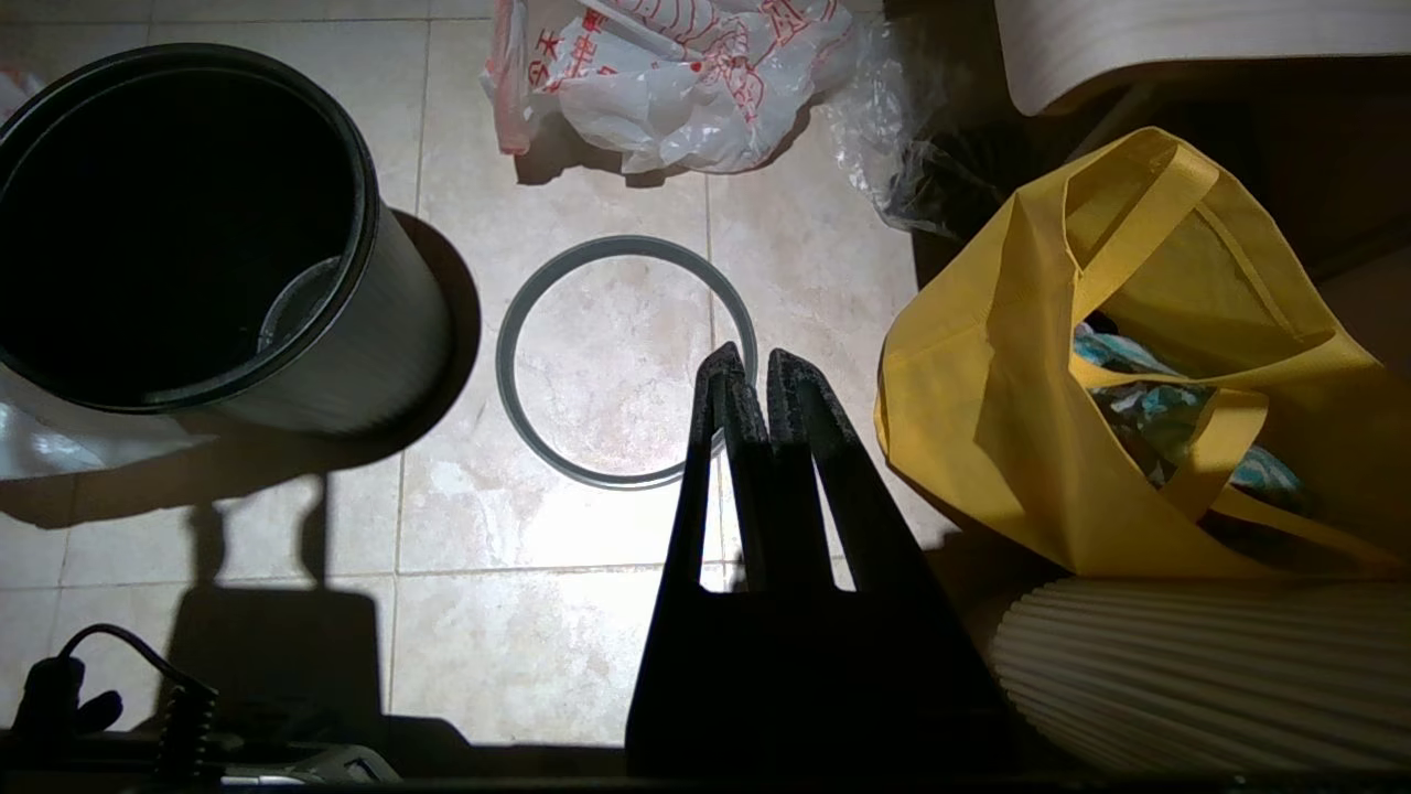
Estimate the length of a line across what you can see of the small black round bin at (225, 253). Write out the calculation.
Actual size: about 24.4 cm
Edges: (225, 46), (225, 411)
Size in pixels = 411 - 46 = 365 px
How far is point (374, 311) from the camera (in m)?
0.52
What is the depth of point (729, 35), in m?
0.73
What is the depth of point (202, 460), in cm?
70.8
